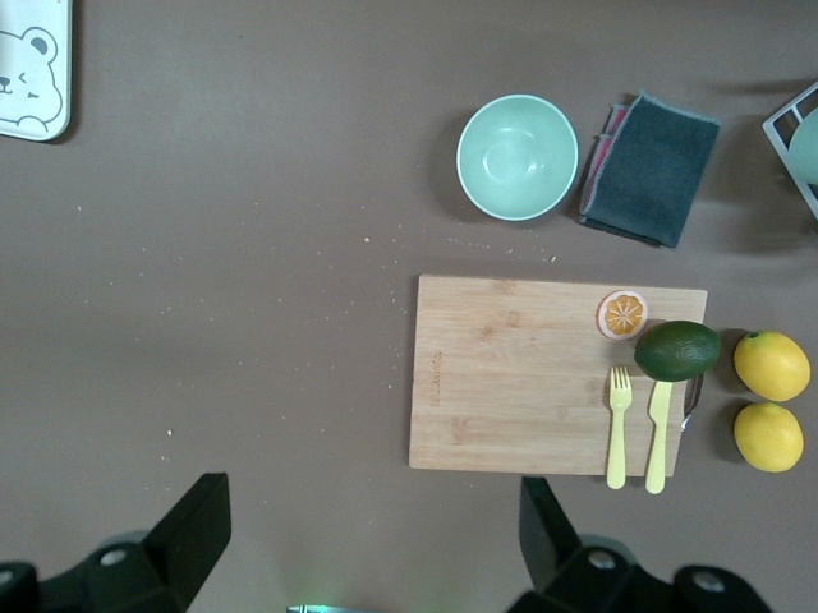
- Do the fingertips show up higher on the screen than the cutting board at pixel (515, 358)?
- no
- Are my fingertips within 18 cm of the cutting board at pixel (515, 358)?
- no
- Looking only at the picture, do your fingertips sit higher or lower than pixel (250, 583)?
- higher
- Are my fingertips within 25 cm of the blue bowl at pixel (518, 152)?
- no
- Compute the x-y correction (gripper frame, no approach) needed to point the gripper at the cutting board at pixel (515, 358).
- right: 13.4 cm / down: 4.4 cm
